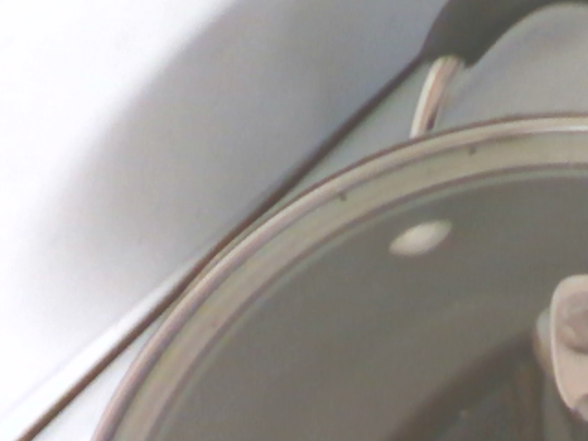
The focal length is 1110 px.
(1) How far is the point at 163,82 located from the point at 87,345? Measure in mm.
Solution: 79
(2) What's the distance to the point at 96,76 from the camera position? Measure in mm.
Solution: 230
(3) Need depth of the point at 163,82 from the camera. Measure in mm.
Solution: 243
(4) Could you check if the point at 6,283 is closer to the camera than 470 millimeters? Return a boolean.
Solution: true
(5) How far is the point at 518,78 from where the picture was taken? Measure in mm.
Solution: 294
(6) So how far away from us is the point at 69,194 in this picture? Measure in mm.
Solution: 247
